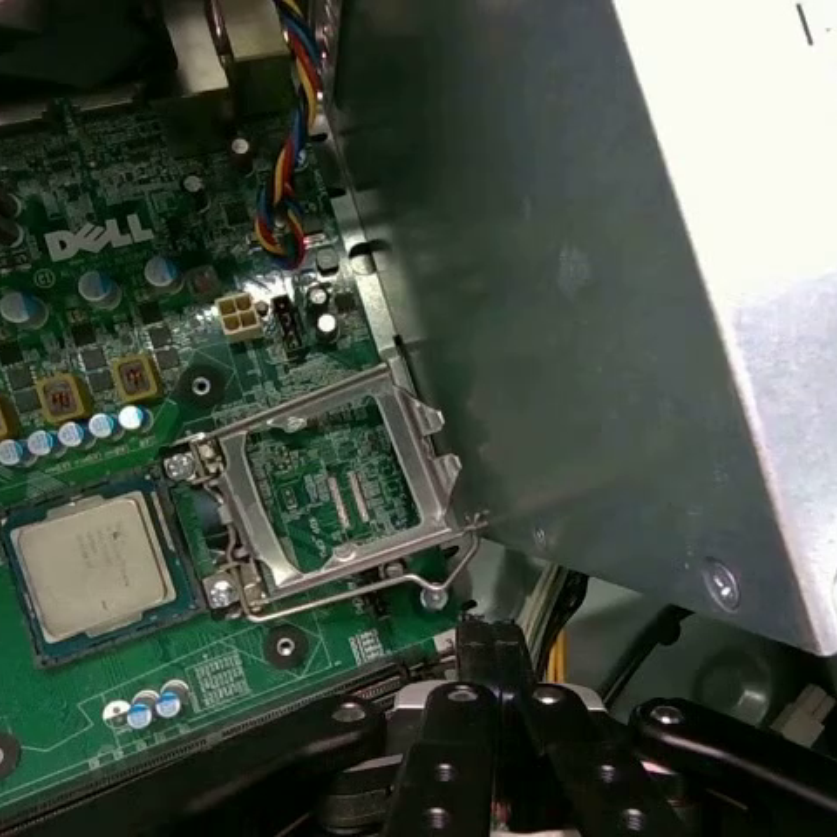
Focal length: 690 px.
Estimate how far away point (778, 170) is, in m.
0.07
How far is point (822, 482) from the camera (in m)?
0.07
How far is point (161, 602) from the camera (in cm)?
17.8
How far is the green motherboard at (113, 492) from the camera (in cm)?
18.4
